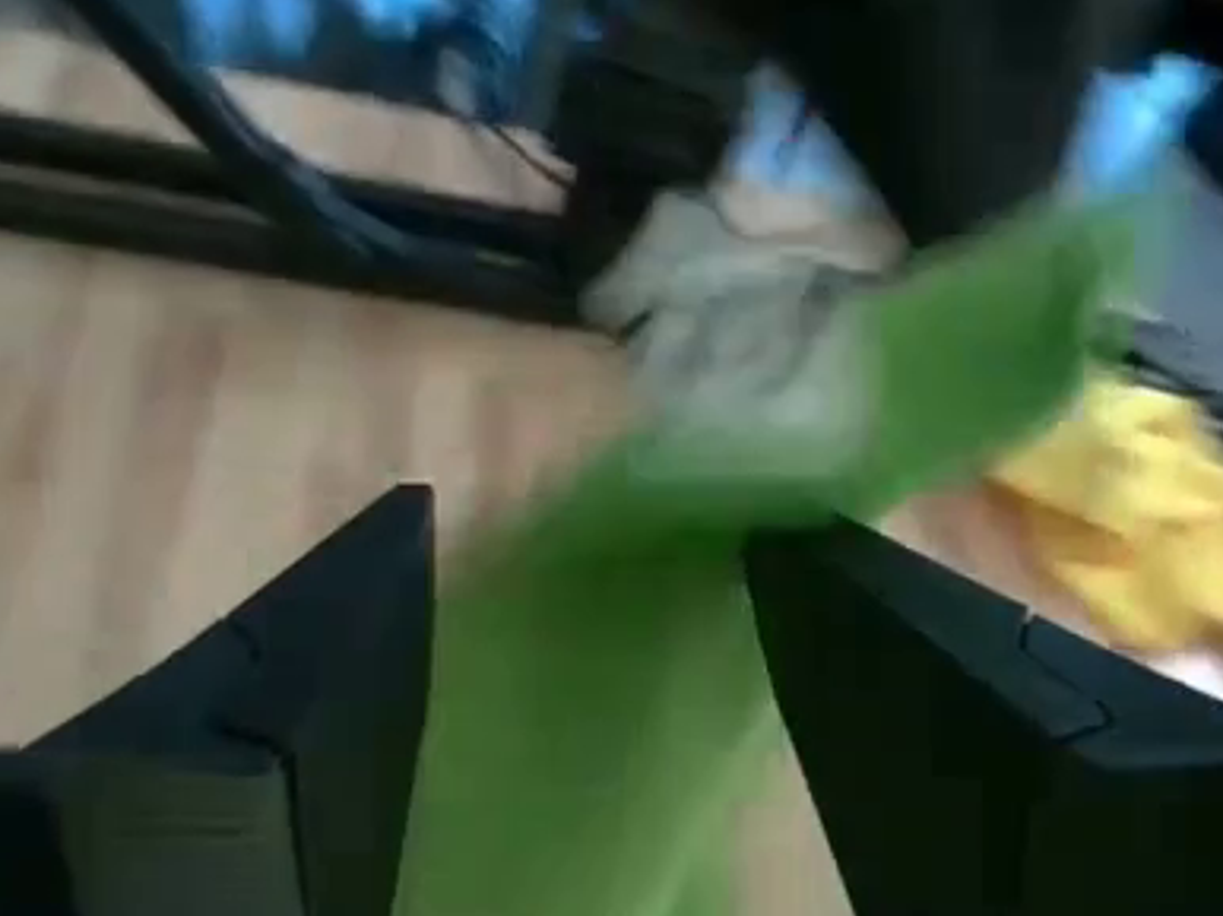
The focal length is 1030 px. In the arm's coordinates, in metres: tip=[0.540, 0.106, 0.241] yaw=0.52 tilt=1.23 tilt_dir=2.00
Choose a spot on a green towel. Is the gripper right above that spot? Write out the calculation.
Green towel: at (613, 581)
Spot straight below the gripper: (621, 535)
Gap right in the image ≈ 0.000 m
Gap up in the image ≈ -0.002 m
Image right, in the arm's axes = (cos(yaw), sin(yaw)) = (cos(0.52), sin(0.52)) = (0.868, 0.497)
Image up, in the arm's axes = (-sin(yaw), cos(yaw)) = (-0.497, 0.868)
Move = gap right × image right + gap up × image up = 0.000 × (0.868, 0.497) + (-0.002) × (-0.497, 0.868) = (0.001, -0.002) m
Target = tip + move = (0.540, 0.106) + (0.001, -0.002) = (0.541, 0.104) m
Length of the move = √(0.001² + (-0.002)²) = 0.002 m
Lined up (within 0.02 m)? 0.002 < 0.02, so yes
